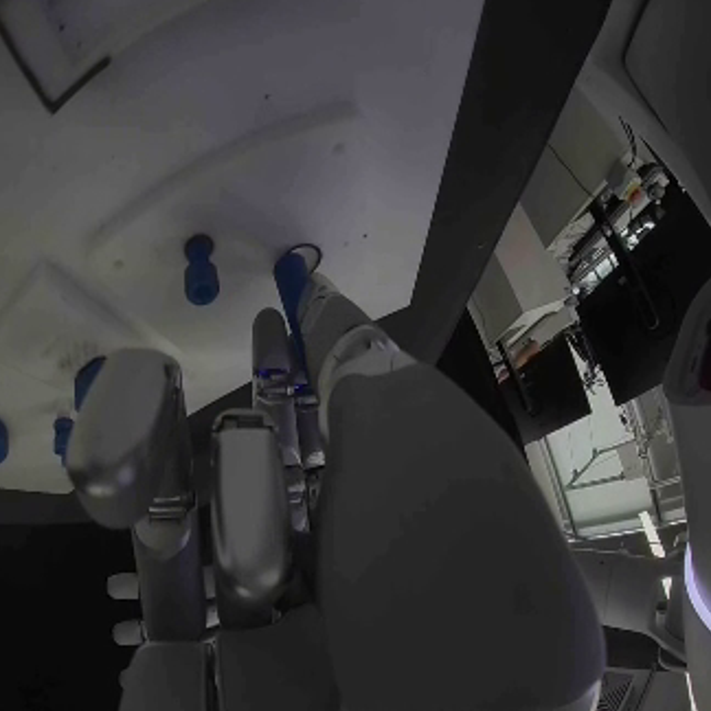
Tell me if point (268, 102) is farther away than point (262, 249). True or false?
false
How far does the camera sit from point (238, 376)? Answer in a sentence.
Its depth is about 22.3 centimetres.
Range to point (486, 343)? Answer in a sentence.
I'd estimate 157.5 centimetres.
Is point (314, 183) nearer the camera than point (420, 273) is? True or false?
true
